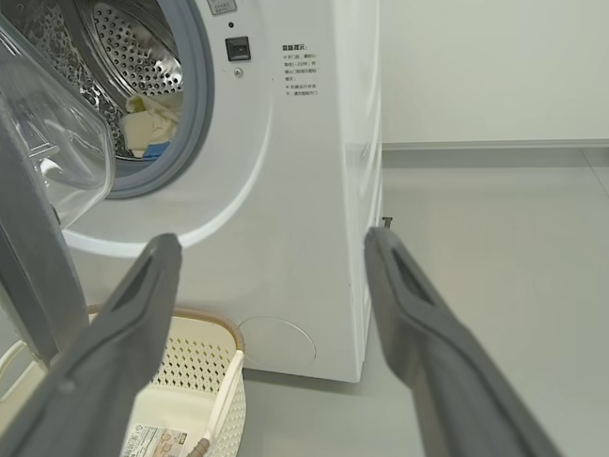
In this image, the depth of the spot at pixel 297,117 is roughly 0.419 metres.
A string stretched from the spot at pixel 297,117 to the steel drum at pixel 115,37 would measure 0.474 metres.
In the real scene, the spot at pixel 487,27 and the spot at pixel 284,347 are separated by 0.764 metres, point to point.
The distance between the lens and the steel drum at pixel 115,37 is 0.715 metres.
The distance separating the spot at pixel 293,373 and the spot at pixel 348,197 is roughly 0.296 metres.
